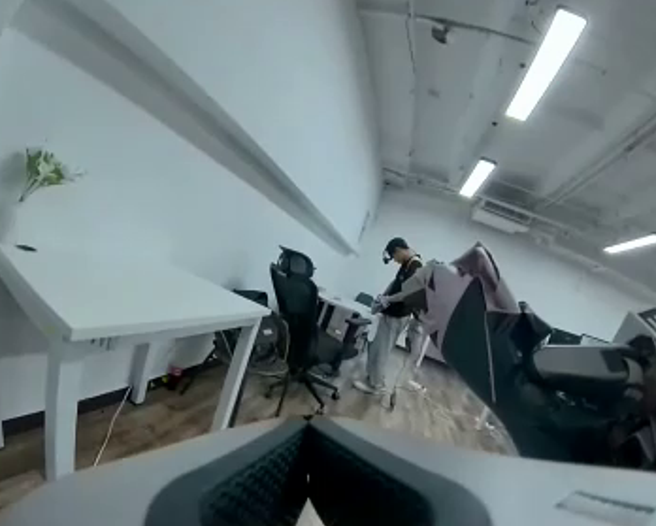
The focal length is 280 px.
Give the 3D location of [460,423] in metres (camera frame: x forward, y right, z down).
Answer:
(2.601, 1.412, 1.650)

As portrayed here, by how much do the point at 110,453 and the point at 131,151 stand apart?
47.46 inches

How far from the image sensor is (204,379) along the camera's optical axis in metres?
1.706

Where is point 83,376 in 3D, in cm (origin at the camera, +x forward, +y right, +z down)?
(90.6, -103.0, 47.8)

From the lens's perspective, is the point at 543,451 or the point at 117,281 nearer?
the point at 543,451

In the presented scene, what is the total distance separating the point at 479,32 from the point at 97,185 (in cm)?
295.4

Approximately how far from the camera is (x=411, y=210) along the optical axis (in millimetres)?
5466

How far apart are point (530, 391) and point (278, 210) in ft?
6.998

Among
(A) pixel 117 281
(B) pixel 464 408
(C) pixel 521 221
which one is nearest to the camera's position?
(A) pixel 117 281

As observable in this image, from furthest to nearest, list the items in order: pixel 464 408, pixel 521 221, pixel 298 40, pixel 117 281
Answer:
pixel 521 221, pixel 464 408, pixel 298 40, pixel 117 281

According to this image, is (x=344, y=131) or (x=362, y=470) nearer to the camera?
(x=362, y=470)

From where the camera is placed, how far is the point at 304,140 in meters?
1.862

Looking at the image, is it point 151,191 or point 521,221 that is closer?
point 151,191

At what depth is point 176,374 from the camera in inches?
58.44

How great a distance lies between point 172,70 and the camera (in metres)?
0.830

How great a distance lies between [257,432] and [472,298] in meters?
0.212

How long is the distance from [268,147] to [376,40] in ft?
6.244

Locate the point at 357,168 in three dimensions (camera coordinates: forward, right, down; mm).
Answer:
(3403, 365, -1155)

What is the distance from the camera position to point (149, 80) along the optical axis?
2.772 ft

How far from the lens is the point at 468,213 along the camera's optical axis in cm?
527.1

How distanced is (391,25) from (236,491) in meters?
3.060

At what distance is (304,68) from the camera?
1553 mm

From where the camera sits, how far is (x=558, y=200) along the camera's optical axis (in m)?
4.202
